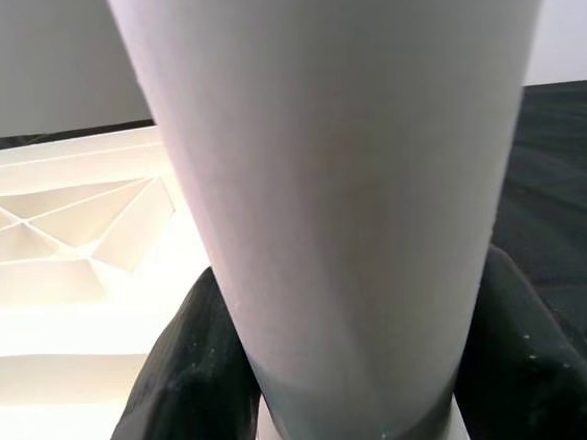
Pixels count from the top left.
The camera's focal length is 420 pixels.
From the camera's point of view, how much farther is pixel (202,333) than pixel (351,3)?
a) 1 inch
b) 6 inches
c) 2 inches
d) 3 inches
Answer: a) 1 inch
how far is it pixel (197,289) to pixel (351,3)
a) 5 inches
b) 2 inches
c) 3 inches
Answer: b) 2 inches
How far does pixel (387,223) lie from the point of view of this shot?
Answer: 2 inches
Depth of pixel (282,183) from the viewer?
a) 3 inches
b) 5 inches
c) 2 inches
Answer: c) 2 inches
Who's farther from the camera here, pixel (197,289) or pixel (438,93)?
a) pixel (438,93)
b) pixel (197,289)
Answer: b) pixel (197,289)
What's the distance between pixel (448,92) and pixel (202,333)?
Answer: 2 inches
